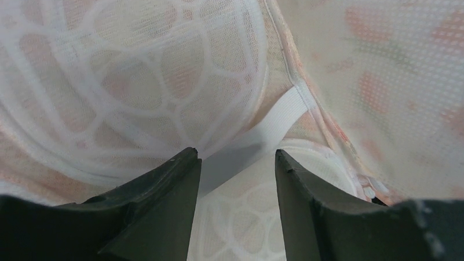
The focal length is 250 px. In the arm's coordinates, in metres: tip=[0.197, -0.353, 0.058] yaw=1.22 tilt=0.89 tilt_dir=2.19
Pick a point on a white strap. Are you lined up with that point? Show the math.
White strap: pixel (248, 148)
Spot straight below the gripper: (222, 147)
Error right in the picture ≈ 0.018 m
Error up in the picture ≈ -0.003 m
Picture right, in the arm's axes = (cos(yaw), sin(yaw)) = (cos(1.22), sin(1.22)) = (0.344, 0.939)
Picture up, in the arm's axes = (-sin(yaw), cos(yaw)) = (-0.939, 0.344)
Move = error right × picture right + error up × picture up = 0.018 × (0.344, 0.939) + (-0.003) × (-0.939, 0.344) = (0.009, 0.016) m
Target = tip + move = (0.197, -0.353) + (0.009, 0.016) = (0.206, -0.337) m
Length of the move = √(0.009² + 0.016²) = 0.018 m
Lined up (within 0.02 m)? 0.018 < 0.02, so yes
